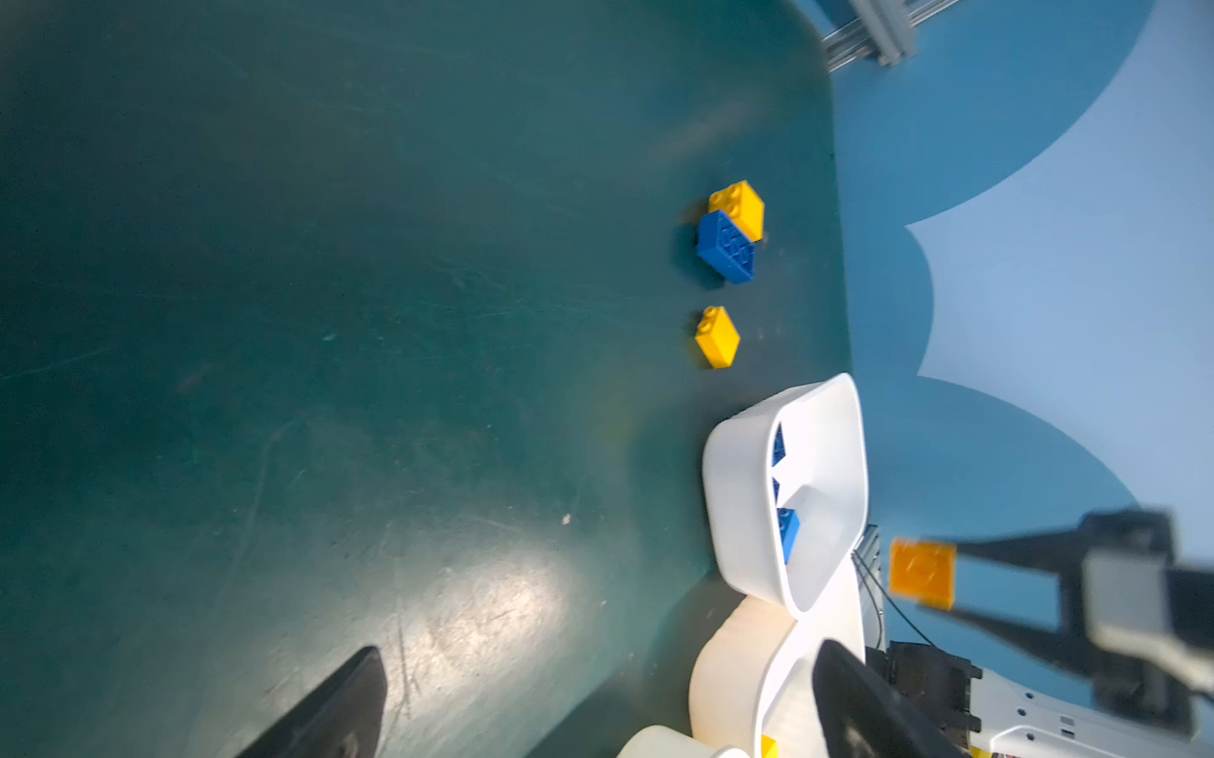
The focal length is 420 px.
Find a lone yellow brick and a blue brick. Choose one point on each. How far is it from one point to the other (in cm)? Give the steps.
Lone yellow brick: at (718, 336), depth ≈ 34.9 cm
Blue brick: at (726, 248), depth ≈ 34.6 cm
Difference in the image plane ≈ 6.7 cm
Depth difference = 34.9 − 34.6 = 0.3 cm
Distance = √(difference in the image plane² + depth difference²) = √(6.7² + 0.3²) = 6.7 cm
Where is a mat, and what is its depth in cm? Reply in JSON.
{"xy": [329, 329], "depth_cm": 16.8}
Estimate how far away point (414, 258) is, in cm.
19.1
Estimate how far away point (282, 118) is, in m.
0.158
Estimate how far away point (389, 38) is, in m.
0.185
